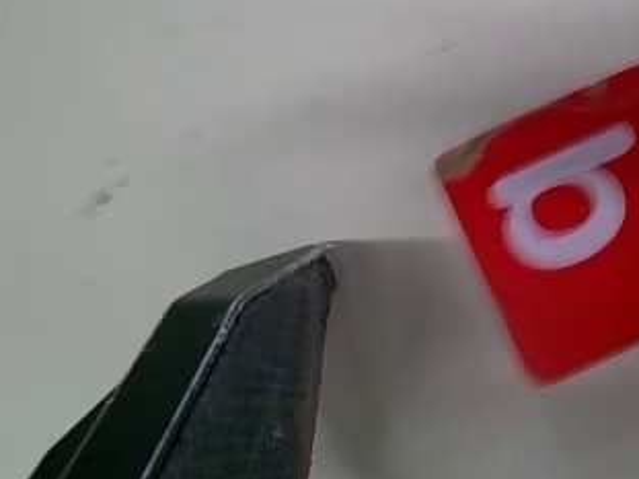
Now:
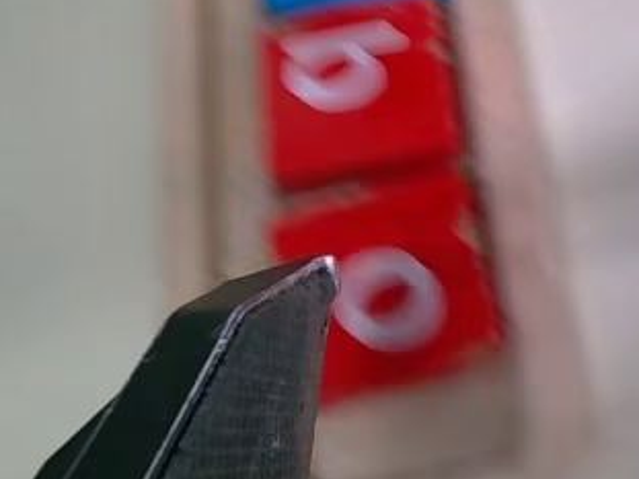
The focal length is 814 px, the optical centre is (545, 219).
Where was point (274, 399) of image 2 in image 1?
on the gripper
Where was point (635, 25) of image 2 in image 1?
out of view
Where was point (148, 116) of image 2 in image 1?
out of view
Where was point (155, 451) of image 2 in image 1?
on the gripper
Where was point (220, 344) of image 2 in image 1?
on the gripper
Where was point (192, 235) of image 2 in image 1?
out of view
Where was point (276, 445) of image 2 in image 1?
on the gripper
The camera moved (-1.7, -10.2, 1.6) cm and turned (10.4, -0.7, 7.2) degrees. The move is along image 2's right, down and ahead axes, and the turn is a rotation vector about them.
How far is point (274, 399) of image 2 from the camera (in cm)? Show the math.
Match in image 1: it moves with the camera, so can't triangulate
Depth by eye ≈ 7.8 cm
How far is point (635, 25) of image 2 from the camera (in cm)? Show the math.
Match in image 1: out of view, so can't triangulate
Depth by eye ≈ 15.0 cm
